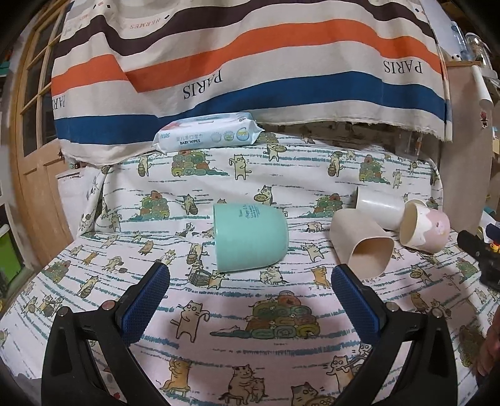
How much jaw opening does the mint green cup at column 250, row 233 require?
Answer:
8.9cm.
